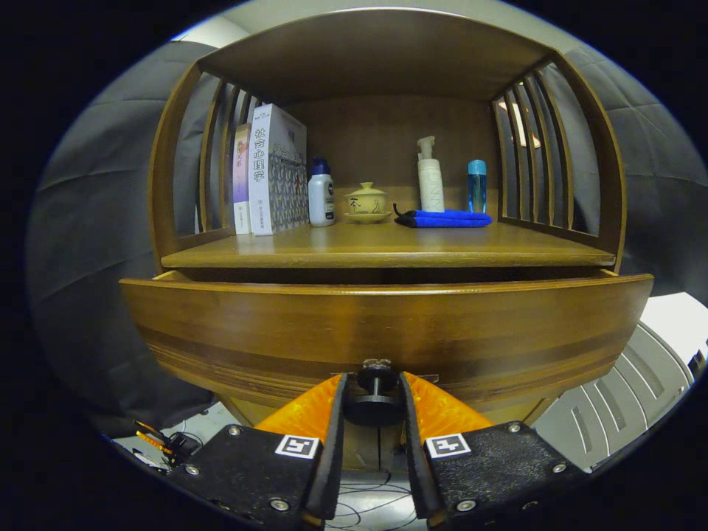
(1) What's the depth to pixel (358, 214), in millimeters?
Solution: Approximately 404 millimeters.
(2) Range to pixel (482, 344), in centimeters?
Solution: Approximately 13.6 centimeters.
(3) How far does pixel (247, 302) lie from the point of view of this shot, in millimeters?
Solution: Approximately 152 millimeters.
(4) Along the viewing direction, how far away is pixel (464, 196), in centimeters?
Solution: Approximately 48.0 centimeters.
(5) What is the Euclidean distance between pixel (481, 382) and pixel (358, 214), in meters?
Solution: Approximately 0.340 meters.
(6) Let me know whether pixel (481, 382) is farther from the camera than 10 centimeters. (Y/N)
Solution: Y.
